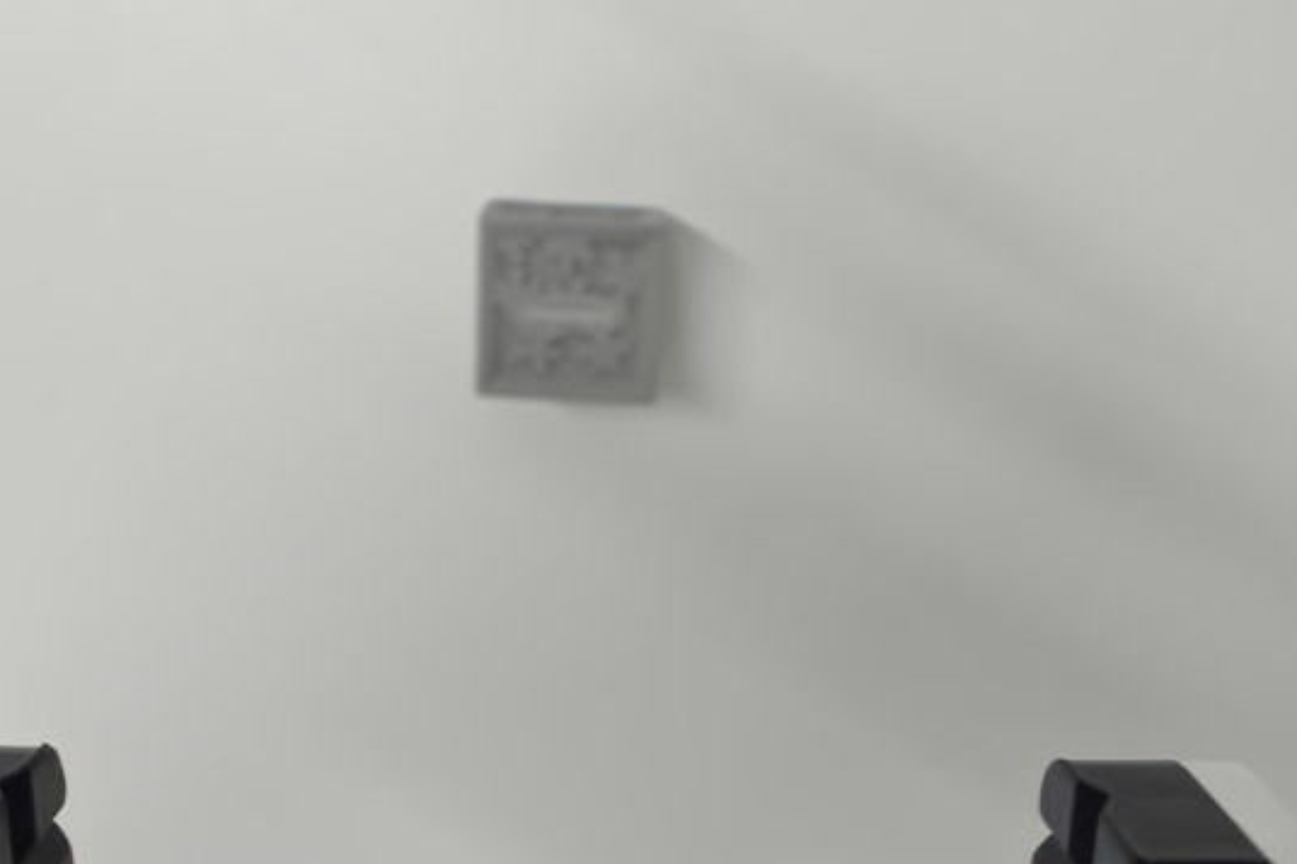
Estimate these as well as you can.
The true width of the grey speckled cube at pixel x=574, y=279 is 52 mm.
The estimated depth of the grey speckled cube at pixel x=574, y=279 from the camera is 356 mm.
